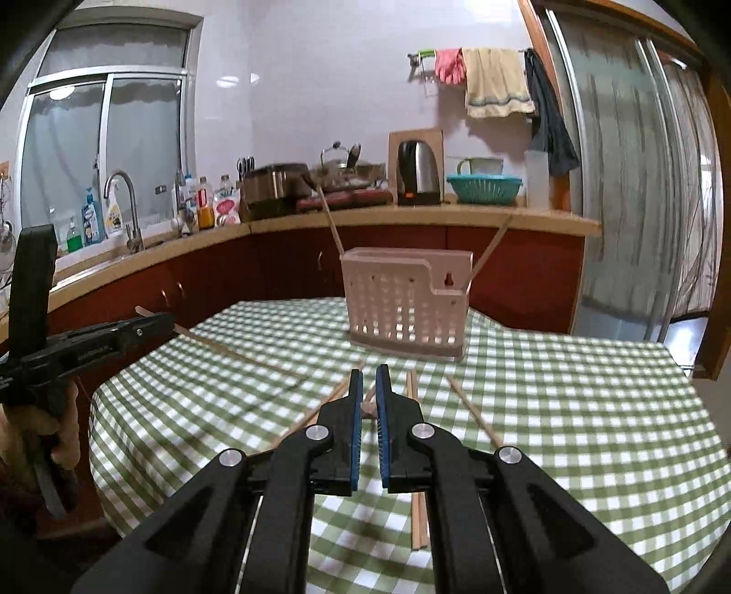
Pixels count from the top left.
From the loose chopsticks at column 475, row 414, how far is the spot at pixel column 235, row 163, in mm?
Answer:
1768 millimetres
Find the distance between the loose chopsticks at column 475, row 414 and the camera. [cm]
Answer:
28.0 centimetres
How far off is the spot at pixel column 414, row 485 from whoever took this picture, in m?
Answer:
0.062 metres
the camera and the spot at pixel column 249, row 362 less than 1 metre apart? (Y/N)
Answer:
Y
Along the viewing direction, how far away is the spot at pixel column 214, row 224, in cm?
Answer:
114.5 centimetres
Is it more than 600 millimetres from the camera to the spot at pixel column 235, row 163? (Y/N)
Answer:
Y
